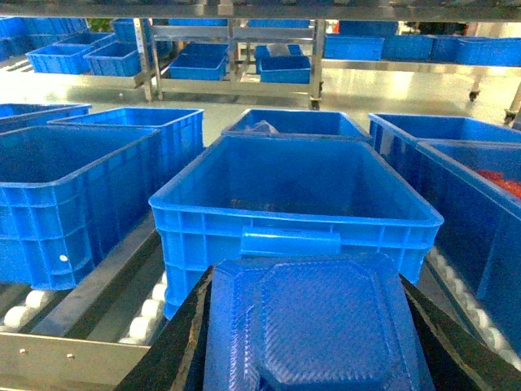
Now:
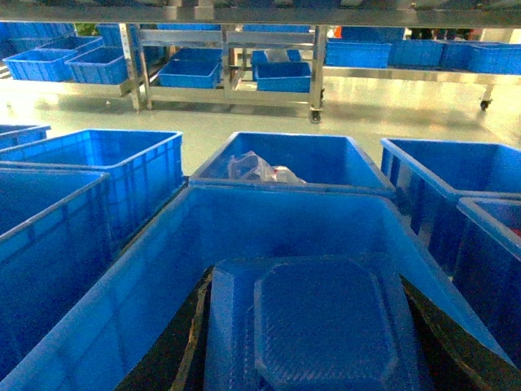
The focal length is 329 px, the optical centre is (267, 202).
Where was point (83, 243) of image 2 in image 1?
[146, 175]
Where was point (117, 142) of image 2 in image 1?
[148, 118]
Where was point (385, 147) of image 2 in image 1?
[372, 120]
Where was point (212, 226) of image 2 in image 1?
[238, 166]
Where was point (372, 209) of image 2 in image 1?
[354, 150]
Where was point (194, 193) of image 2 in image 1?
[227, 140]
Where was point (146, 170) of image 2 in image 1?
[180, 134]
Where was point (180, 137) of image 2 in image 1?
[201, 113]
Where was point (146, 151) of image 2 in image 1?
[180, 119]
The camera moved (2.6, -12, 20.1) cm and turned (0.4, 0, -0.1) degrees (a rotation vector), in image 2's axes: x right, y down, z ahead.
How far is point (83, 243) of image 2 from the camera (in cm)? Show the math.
Same point in image 1: (146, 175)
Lens distortion: small
Without the rotation = (146, 175) rotated by (-0.4, 0, 0.1) degrees = (146, 177)
Disparity in y = 177 − 243 = -66 px
Pixels from centre = 177 − 202 = -25 px
Depth = (focal length × move down − pixels from centre × move ahead) ÷ disparity = (329 × (-12) − (-25) × 20.1) ÷ (-66) = (-3948 − (-502.5)) ÷ (-66) = -3445.5 ÷ (-66) = 52.2 cm
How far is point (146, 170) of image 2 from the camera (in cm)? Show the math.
Same point in image 1: (180, 134)
Lens distortion: small
Without the rotation = (180, 134) rotated by (-0.4, 0, 0.1) degrees = (180, 136)
Disparity in x = 180 − 146 = 34 px
Pixels from centre = 180 − 267 = -87 px
Depth = (focal length × move right − pixels from centre × move ahead) ÷ disparity = (329 × 2.6 − (-87) × 20.1) ÷ 34 = (855.4 − (-1748.7)) ÷ 34 = 2604.1 ÷ 34 = 76.6 cm
